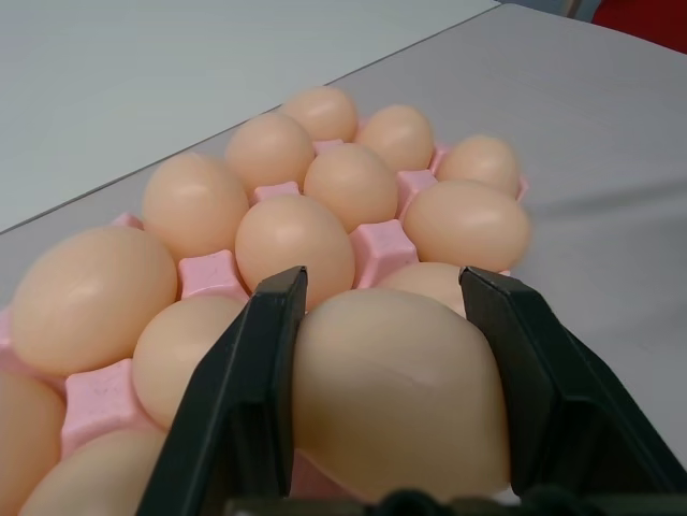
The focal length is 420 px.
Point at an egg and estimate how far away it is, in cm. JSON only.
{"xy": [458, 223], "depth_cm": 15.1}
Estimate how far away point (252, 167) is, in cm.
17.4
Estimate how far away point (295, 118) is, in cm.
20.8
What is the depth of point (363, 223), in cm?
16.2
